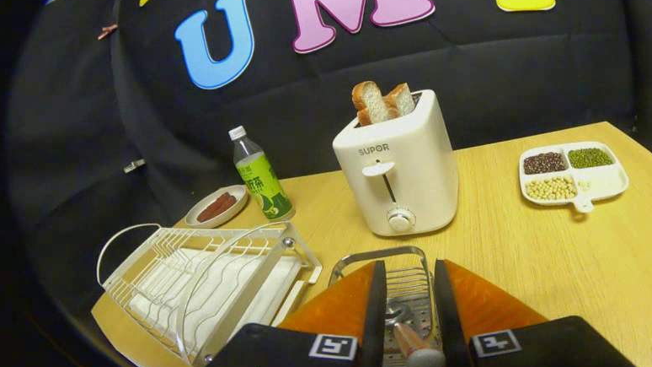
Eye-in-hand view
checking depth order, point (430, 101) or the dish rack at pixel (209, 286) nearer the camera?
Point (430, 101)
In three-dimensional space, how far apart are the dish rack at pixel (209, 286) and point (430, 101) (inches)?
19.0 inches
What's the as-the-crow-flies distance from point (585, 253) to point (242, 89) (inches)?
32.1 inches
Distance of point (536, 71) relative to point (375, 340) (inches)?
26.5 inches
